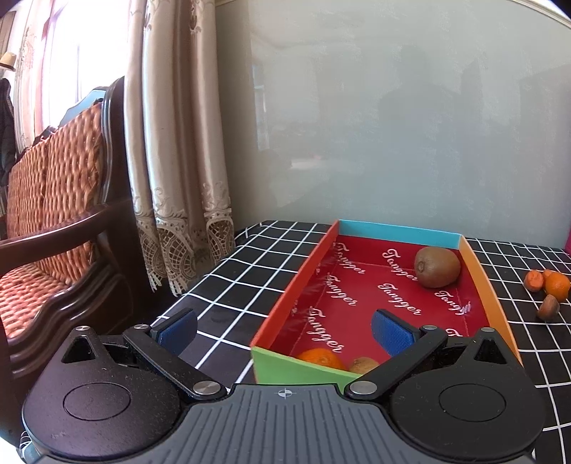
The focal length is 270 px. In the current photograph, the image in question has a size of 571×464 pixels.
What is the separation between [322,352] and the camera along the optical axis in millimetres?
166

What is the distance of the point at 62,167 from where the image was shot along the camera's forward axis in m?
0.579

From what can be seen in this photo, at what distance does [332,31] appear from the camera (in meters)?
0.391

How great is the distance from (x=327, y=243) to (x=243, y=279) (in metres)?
0.111

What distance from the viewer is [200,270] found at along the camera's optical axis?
0.568 metres

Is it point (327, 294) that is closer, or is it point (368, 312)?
point (368, 312)

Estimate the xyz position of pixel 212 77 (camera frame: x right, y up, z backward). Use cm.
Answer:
(-14.4, 33.5, -43.8)

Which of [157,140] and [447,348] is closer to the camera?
[447,348]

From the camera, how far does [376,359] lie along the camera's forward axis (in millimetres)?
194

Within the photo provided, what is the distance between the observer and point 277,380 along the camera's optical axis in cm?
14.2

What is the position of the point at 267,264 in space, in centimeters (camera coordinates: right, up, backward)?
(-2.4, -2.5, -36.2)

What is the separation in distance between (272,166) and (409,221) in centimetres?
30.5

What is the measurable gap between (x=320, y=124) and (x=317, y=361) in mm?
452

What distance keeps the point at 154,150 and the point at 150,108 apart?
0.083 meters

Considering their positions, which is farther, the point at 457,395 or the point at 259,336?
the point at 259,336

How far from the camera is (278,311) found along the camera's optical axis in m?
0.179

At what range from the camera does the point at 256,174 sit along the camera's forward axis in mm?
570

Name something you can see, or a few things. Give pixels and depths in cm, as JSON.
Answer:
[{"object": "colourful cardboard box", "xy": [482, 282], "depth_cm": 19.6}, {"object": "kiwi", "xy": [437, 267], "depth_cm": 26.0}, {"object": "curtain", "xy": [178, 143], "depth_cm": 46.9}]
